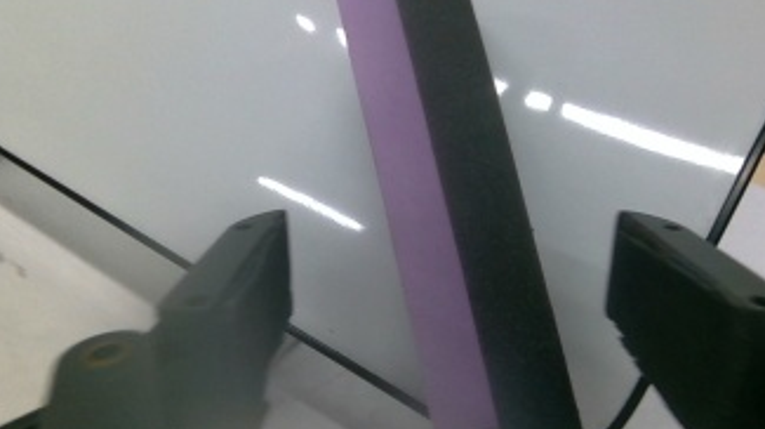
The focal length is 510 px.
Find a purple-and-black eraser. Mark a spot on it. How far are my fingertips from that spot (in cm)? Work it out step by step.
Where the fingertips would meet: at (444, 241), depth ≈ 11.2 cm
Purple-and-black eraser: at (460, 213), depth ≈ 9.9 cm
Forward = object depth − fingertip depth = 9.9 − 11.2 = -1.3 cm
Right of the fingertips ≈ 0.2 cm
Down from the fingertips ≈ -0.6 cm
Distance = √(forward² + right² + down²) = √((-1.3)² + 0.2² + (-0.6)²) = 1.4 cm
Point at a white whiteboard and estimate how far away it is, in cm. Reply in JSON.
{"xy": [142, 45], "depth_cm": 18.3}
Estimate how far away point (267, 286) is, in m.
0.09
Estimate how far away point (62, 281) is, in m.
0.19
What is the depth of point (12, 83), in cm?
19.7
